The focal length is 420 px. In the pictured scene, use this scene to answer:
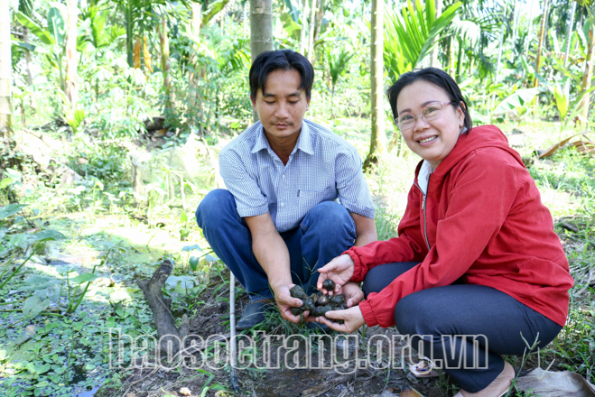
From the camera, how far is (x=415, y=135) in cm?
143

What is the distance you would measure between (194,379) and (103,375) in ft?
1.23

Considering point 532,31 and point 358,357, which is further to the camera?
point 532,31

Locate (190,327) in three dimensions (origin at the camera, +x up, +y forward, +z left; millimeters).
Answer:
(-617, 2001, 515)

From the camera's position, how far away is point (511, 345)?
1297 mm

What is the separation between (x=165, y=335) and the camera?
184cm

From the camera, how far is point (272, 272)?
67.9 inches

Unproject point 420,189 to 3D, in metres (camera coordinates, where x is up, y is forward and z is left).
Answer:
(0.04, 1.57, -0.46)

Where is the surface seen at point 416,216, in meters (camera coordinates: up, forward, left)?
(-0.07, 1.70, -0.49)

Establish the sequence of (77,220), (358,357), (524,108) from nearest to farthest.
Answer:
(358,357)
(77,220)
(524,108)

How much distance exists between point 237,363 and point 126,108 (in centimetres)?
443

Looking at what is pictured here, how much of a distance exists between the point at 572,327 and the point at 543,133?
744 cm

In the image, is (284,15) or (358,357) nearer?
(358,357)

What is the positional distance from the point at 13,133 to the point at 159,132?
3.17 metres

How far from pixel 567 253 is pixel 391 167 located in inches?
82.8

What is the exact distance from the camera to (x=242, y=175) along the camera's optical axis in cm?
191

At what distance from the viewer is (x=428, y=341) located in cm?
129

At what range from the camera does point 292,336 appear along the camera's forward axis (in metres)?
1.83

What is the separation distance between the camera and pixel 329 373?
1.62m

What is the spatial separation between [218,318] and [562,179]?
3669 mm

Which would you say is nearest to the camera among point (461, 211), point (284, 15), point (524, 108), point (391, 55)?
point (461, 211)

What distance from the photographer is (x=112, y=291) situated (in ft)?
7.48

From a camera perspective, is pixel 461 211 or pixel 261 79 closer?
pixel 461 211
